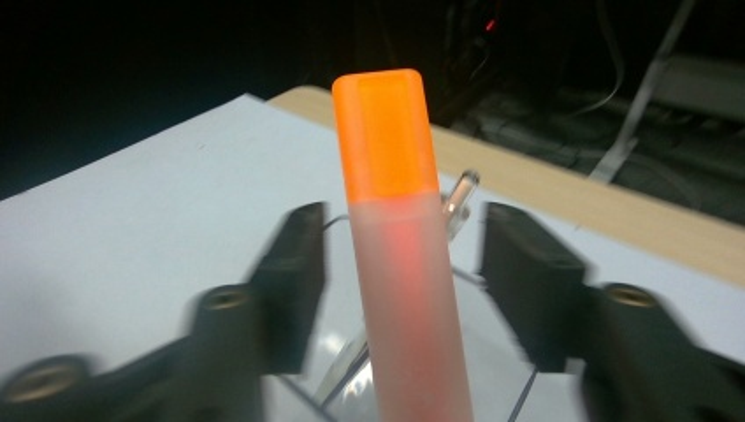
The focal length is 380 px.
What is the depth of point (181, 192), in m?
0.332
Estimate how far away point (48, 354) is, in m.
0.221
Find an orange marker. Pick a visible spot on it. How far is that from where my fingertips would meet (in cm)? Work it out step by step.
Where the fingertips would meet: at (401, 232), depth ~ 11.2 cm
Orange marker: at (399, 255), depth ~ 8.7 cm
Ahead = object depth - fingertip depth = 8.7 - 11.2 = -2.5 cm
Right of the fingertips ~ -0.2 cm
Down from the fingertips ~ 0.4 cm
Total distance = sqrt(ahead**2 + right**2 + down**2) = sqrt((-2.5)**2 + (-0.2)**2 + 0.4**2) = 2.5 cm
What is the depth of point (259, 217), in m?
0.304
